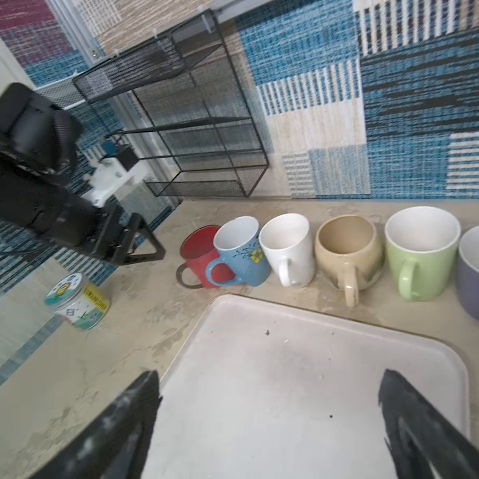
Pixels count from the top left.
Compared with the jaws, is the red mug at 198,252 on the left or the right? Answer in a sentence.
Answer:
I'd say left.
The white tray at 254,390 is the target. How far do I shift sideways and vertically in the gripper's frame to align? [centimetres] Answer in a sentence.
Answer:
Move the gripper 2.3 cm left and 24.8 cm down.
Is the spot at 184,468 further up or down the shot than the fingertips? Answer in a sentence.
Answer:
The spot at 184,468 is further down in the shot.
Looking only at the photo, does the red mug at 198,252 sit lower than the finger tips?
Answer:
No.
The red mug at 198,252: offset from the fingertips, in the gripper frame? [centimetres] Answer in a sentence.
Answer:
The fingertips will meet the red mug at 198,252 after a gripper-frame move of 13.4 cm left, 15.5 cm down and 36.7 cm forward.
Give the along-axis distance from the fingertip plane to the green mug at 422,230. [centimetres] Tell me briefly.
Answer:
Approx. 27.8 cm.
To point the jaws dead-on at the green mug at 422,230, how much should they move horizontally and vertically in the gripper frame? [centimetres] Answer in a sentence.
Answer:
Aligning the claw with the green mug at 422,230 in the end effector's frame takes 20.9 cm right and 7.1 cm down.
